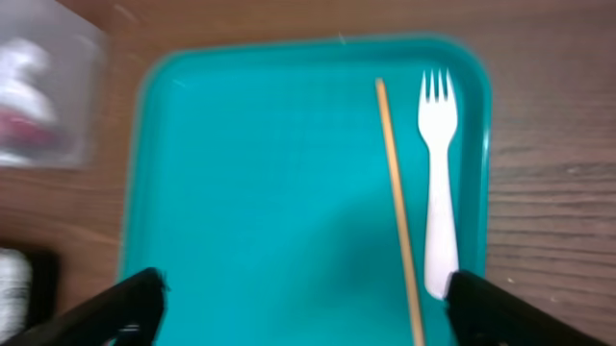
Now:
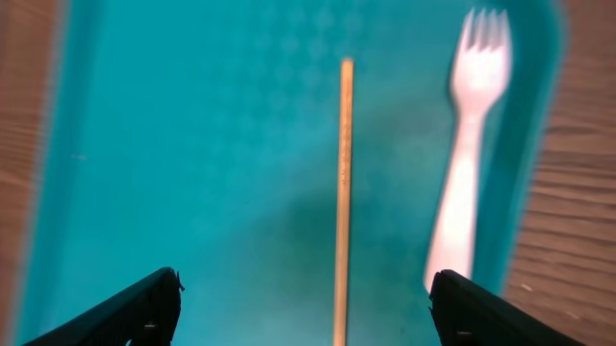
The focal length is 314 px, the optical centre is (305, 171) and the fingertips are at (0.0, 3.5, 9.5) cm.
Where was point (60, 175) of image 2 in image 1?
[140, 232]
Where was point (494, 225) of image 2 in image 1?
[469, 231]
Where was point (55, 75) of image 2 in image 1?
[134, 159]
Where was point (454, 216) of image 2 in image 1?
[438, 227]
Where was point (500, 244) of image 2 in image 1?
[476, 247]
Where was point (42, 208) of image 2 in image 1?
[129, 258]
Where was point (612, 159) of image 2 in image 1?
[554, 167]
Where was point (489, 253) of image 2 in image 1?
[470, 254]
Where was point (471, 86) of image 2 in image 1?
[433, 127]
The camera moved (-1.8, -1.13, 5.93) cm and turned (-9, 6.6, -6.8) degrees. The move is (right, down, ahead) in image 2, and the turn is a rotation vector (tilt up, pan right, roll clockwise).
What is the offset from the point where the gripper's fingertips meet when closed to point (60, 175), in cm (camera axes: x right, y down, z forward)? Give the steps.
Match in image 1: (140, 232)
Lens distortion: small
Corrected for the turn = (140, 232) rotated by (9, -6.6, 6.8) degrees = (90, 161)
Parallax in x = 90 - 60 = 30 px
Pixels from centre = 90 - 305 = -215 px
Depth = (focal length · move right - pixels from centre · move ahead) / parallax = (314 · (-1.8) - (-215) · 5.93) / 30 = (-565.2 - (-1274.95)) / 30 = 709.75 / 30 = 23.7 cm
Right of the camera ≈ -18.8 cm
Down from the camera ≈ 0.3 cm
Offset = (right, down, depth) - fingertips = (-18.8, 0.3, 23.7) - (0.0, 3.5, 9.5) = (-18.8, -3.2, 14.2) cm
Between the fingers? no
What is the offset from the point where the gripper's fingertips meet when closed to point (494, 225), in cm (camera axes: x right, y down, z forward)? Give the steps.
Match in image 1: (469, 231)
Lens distortion: small
Corrected for the turn = (469, 231) rotated by (9, -6.6, 6.8) degrees = (418, 195)
Parallax in x = 418 - 494 = -76 px
Pixels from centre = 418 - 305 = 113 px
Depth = (focal length · move right - pixels from centre · move ahead) / parallax = (314 · (-1.8) - 113 · 5.93) / (-76) = (-565.2 - 670.09) / (-76) = -1235.29 / (-76) = 16.3 cm
Right of the camera = (x - centre x) · depth / focal length = (494 - 305) · 16.3 / 314 = 9.8 cm
Down from the camera = (y - centre y) · depth / focal length = (225 - 171) · 16.3 / 314 = 2.8 cm
Offset = (right, down, depth) - fingertips = (9.8, 2.8, 16.3) - (0.0, 3.5, 9.5) = (9.8, -0.7, 6.8) cm
Between the fingers? no
